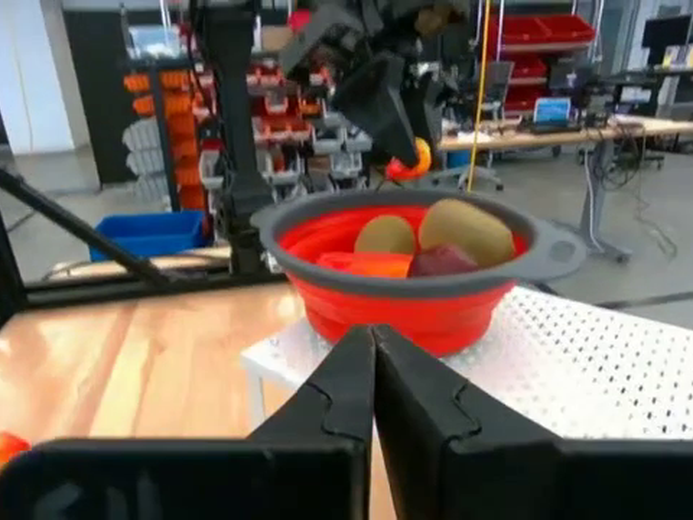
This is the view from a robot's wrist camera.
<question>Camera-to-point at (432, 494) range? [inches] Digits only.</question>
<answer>2.5</answer>
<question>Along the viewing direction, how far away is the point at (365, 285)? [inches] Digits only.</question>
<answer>10.3</answer>
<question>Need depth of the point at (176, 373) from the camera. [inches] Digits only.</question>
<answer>21.2</answer>
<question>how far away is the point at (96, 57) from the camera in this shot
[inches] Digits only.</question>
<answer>154.4</answer>
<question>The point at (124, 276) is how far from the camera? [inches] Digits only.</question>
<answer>29.1</answer>
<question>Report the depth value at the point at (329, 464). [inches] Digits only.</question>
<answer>1.3</answer>
